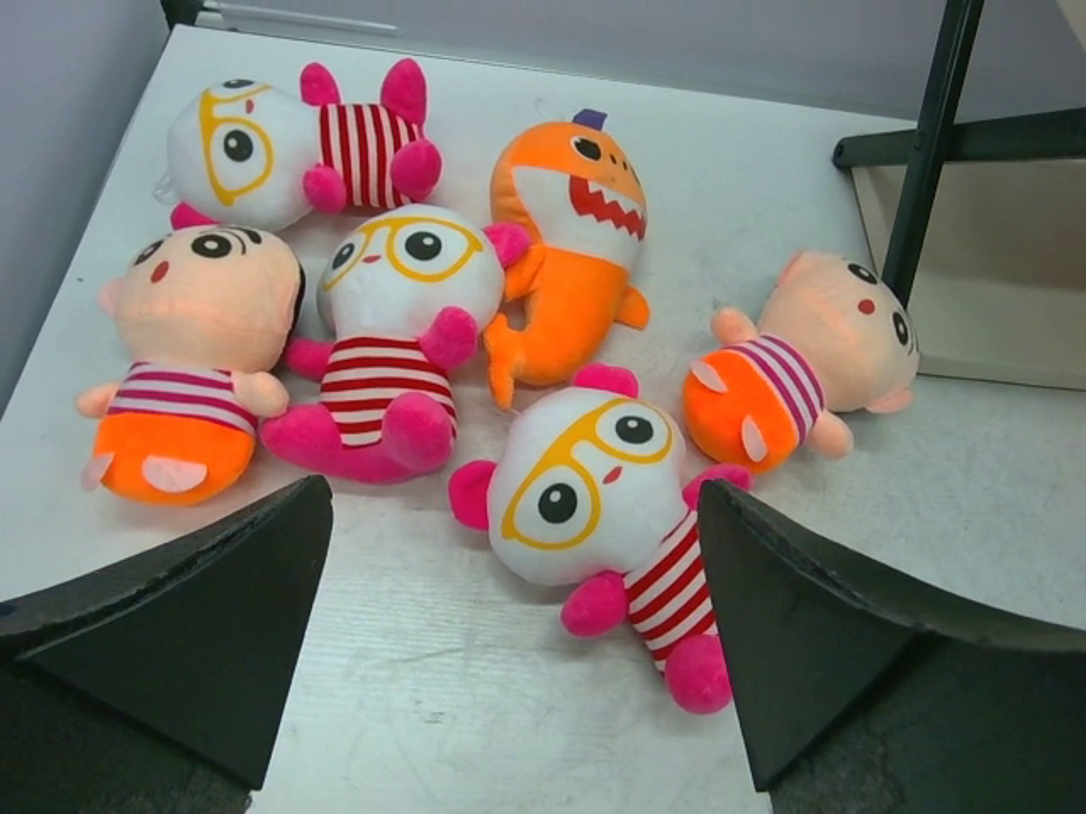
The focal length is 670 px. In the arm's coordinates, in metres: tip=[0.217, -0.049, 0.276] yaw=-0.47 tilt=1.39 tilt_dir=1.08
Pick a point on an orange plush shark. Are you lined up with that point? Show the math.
Orange plush shark: pixel (564, 182)
Spot straight below the gripper: (475, 663)
Error right in the picture ~ 0.037 m
Error up in the picture ~ 0.287 m
Picture right, in the arm's axes = (cos(yaw), sin(yaw)) = (cos(-0.47), sin(-0.47)) = (0.892, -0.453)
Picture up, in the arm's axes = (-sin(yaw), cos(yaw)) = (0.453, 0.892)
Move = error right * picture right + error up * picture up = 0.037 * (0.892, -0.453) + 0.287 * (0.453, 0.892) = (0.163, 0.239) m
New position = tip + move = (0.217, -0.049) + (0.163, 0.239) = (0.380, 0.190) m
Length of the move = sqrt(0.163**2 + 0.239**2) = 0.289 m
Lined up (within 0.02 m)? 0.289 >= 0.02, so no
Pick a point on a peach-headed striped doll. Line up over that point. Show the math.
Peach-headed striped doll: pixel (206, 304)
Spot straight below the gripper: (475, 663)
Error right in the picture ~ -0.161 m
Error up in the picture ~ 0.166 m
Picture right, in the arm's axes = (cos(yaw), sin(yaw)) = (cos(-0.47), sin(-0.47)) = (0.892, -0.453)
Picture up, in the arm's axes = (-sin(yaw), cos(yaw)) = (0.453, 0.892)
Move = error right * picture right + error up * picture up = -0.161 * (0.892, -0.453) + 0.166 * (0.453, 0.892) = (-0.068, 0.221) m
New position = tip + move = (0.217, -0.049) + (-0.068, 0.221) = (0.149, 0.172) m
Length of the move = sqrt((-0.068)**2 + 0.221**2) = 0.231 m
Lined up already (within 0.02 m)? 0.231 >= 0.02, so no
